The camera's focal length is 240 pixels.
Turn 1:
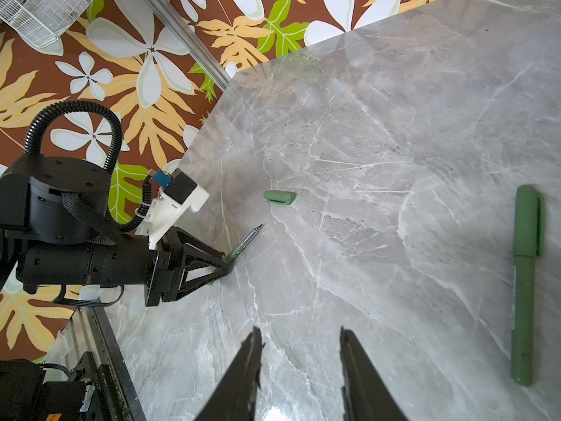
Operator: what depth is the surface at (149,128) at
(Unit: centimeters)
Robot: roughly 70.5 centimetres
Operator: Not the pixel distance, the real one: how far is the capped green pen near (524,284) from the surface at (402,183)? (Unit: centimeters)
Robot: roughly 13.2 centimetres
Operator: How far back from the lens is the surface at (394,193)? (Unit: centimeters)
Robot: roughly 25.7 centimetres
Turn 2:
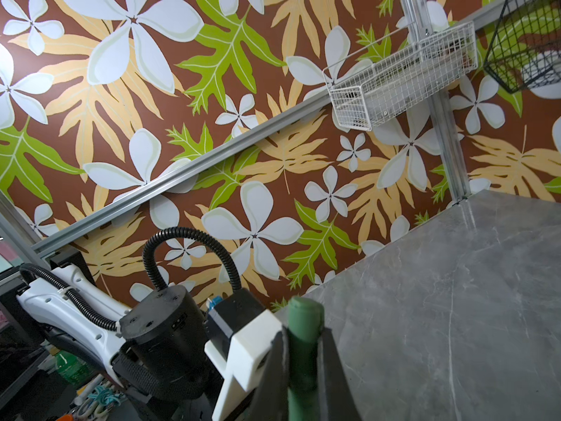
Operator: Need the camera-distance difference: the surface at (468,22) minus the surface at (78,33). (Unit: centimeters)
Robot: roughly -6.6 centimetres
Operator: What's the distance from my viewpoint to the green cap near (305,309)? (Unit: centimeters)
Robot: roughly 8.6 centimetres
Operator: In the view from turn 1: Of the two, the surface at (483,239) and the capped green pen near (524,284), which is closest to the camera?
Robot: the capped green pen near (524,284)
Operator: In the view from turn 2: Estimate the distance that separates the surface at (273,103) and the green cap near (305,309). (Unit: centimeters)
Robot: roughly 55.9 centimetres
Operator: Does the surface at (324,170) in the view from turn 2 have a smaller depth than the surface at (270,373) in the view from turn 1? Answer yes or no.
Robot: no
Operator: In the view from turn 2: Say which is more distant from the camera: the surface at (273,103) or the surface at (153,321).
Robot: the surface at (273,103)
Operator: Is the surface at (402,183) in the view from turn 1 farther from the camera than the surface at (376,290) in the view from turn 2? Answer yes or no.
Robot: no
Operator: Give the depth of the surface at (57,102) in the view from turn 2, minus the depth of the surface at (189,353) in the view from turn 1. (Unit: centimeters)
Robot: 17.5 centimetres
